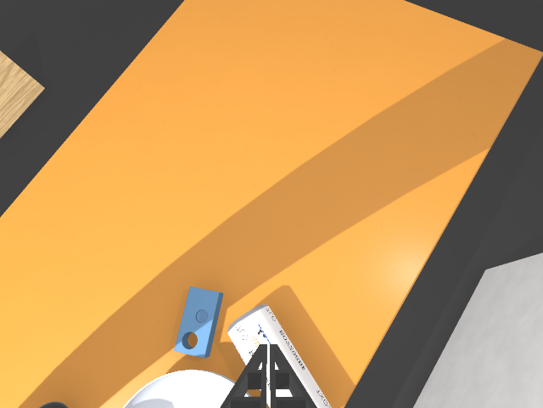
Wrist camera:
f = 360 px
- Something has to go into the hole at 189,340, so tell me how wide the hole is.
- 1.9 centimeters
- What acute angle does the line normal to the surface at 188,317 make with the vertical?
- 0 deg
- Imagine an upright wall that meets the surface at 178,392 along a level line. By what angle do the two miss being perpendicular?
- 32 deg
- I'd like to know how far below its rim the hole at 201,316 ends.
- 0.4 centimeters
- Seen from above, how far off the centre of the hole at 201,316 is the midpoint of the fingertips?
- 11.7 centimeters
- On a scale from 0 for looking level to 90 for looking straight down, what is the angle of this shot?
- 71 deg
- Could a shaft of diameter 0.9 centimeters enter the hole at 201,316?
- yes
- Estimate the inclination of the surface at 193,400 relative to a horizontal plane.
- 0 deg
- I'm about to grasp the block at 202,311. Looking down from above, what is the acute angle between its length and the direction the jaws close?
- 79 deg
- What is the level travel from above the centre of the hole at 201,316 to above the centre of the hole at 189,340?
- 2.9 centimeters
